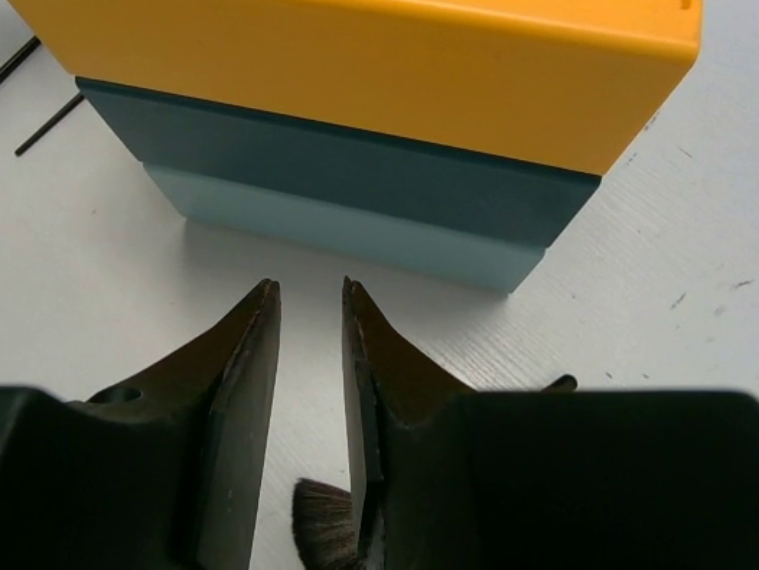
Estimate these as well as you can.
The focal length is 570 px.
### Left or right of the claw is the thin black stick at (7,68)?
left

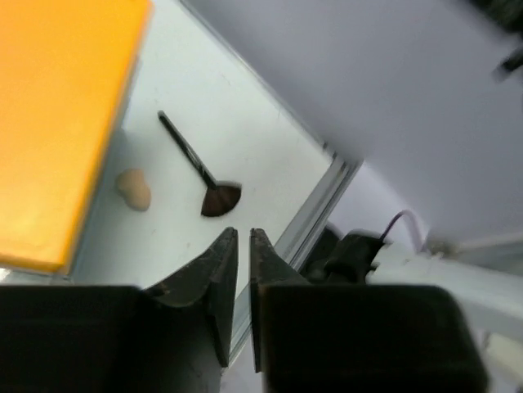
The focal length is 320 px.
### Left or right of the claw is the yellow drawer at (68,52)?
left

